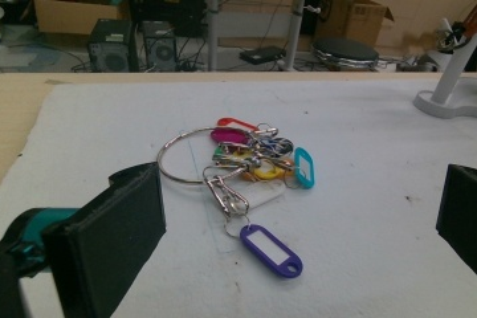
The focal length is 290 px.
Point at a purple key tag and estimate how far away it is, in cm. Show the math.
Position in the image: (264, 245)
Edges: (243, 228), (299, 274)
Size in the image = sqrt((299 - 243)^2 + (274 - 228)^2) = 72 px
True size ≈ 4.8 cm
Distance from the camera = focal length * true size / size in the image = 290 * 4.8 / 72 = 19.3 cm
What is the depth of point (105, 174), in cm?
22.5
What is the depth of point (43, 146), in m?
0.241
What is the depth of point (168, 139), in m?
0.273
